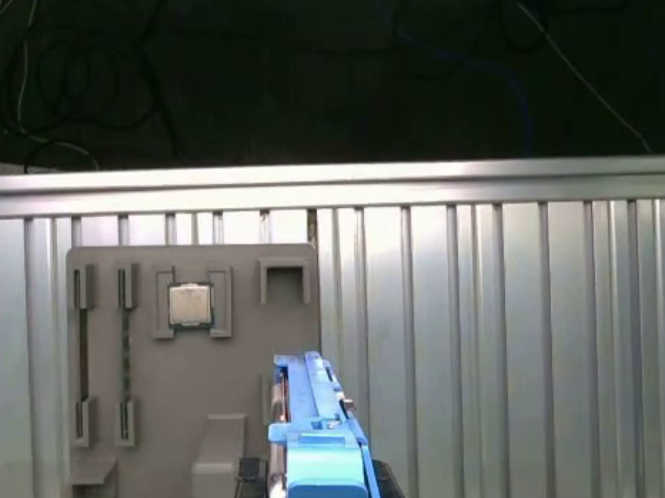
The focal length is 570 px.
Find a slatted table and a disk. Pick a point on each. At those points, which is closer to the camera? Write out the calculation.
Slatted table: at (534, 341), depth ~ 48.5 cm
Disk: at (313, 411), depth ~ 16.6 cm
Depths: 16.6 < 48.5
Answer: disk
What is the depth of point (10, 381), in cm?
47.4
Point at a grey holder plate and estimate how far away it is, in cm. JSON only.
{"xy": [150, 411], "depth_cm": 46.7}
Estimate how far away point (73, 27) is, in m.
1.308
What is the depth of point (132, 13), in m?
1.307
